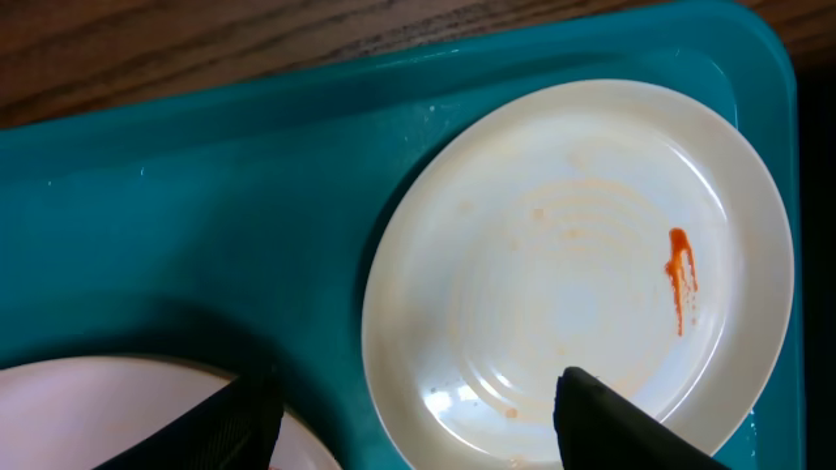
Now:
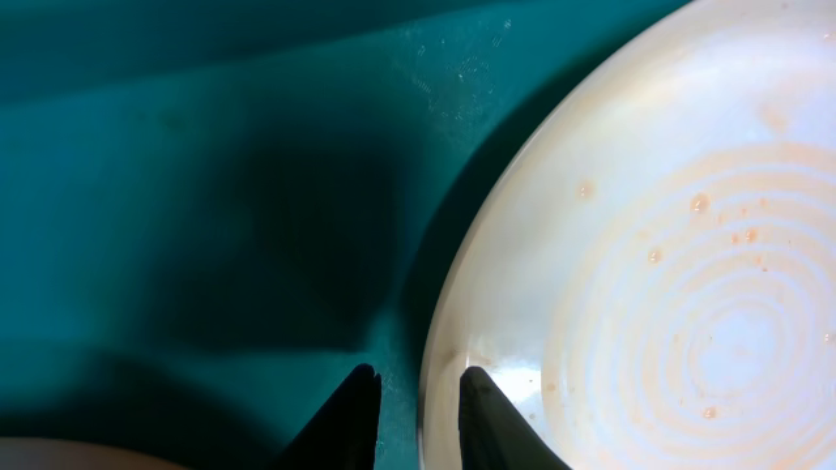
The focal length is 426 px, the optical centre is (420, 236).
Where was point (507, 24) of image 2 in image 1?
[432, 108]
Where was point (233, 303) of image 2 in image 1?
[270, 272]
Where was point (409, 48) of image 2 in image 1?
[376, 123]
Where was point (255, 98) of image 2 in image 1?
[288, 151]
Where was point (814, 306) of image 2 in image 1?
[634, 275]
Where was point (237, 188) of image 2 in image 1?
[275, 203]
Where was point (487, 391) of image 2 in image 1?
on the gripper
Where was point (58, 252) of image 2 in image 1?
[168, 241]
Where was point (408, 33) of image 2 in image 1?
[375, 114]
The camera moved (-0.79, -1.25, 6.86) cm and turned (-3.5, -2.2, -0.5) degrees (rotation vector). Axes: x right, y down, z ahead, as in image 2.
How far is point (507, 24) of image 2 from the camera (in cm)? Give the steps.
Same point in image 1: (432, 108)
Lens distortion: small
Corrected for the turn = (432, 108) rotated by (3.5, 2.2, 0.5) degrees = (450, 79)
Shift in x = 450 − 507 = -57 px
Pixels from centre = 450 − 420 = 30 px
Depth = (focal length × move right − pixels from centre × move ahead) / shift = (426 × (-0.79) − 30 × 6.86) / (-57) = (-336.54 − 205.8) / (-57) = -542.34 / (-57) = 9.5 cm
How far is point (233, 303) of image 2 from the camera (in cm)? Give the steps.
Same point in image 1: (270, 272)
Lens distortion: small
Corrected for the turn = (270, 272) rotated by (3.5, 2.2, 0.5) degrees = (288, 244)
Shift in y = 244 − 303 = -59 px
Pixels from centre = 244 − 236 = 8 px
Depth = (focal length × move down − pixels from centre × move ahead) / shift = (426 × (-1.25) − 8 × 6.86) / (-59) = (-532.5 − 54.88) / (-59) = -587.38 / (-59) = 10.0 cm
